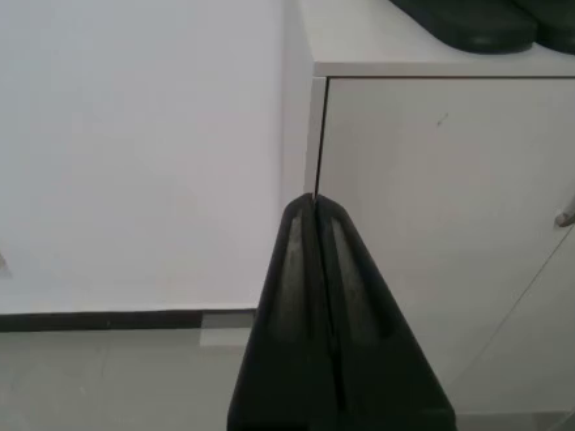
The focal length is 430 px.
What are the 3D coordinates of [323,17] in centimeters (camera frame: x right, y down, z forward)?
(2.3, -13.1, 28.2)

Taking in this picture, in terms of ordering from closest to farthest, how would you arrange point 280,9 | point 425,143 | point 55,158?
point 425,143, point 280,9, point 55,158

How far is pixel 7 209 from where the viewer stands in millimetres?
644

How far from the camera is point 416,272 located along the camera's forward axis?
39.4 cm

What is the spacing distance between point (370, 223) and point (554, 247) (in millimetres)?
187

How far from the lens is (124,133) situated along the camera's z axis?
1.882ft

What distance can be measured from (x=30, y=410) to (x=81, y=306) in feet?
0.68

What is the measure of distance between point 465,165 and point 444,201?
0.04 meters

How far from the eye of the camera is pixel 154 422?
2.497 feet

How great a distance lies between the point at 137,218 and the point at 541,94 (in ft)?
1.90

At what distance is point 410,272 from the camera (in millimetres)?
393

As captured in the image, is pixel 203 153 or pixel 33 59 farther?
pixel 203 153

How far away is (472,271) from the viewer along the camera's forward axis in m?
0.40

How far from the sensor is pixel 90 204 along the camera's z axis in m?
0.65

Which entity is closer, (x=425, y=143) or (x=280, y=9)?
(x=425, y=143)

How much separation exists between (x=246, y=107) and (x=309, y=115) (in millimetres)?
312

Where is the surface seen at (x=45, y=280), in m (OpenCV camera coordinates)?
(-0.451, 0.120, 0.763)

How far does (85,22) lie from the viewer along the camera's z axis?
18.83 inches

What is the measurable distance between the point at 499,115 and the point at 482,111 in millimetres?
14

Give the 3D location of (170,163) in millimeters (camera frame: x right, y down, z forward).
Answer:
(-171, -75, 610)

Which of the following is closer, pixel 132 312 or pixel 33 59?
pixel 33 59

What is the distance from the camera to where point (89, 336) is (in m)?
0.86

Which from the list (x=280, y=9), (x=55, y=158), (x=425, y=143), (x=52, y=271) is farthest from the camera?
(x=52, y=271)
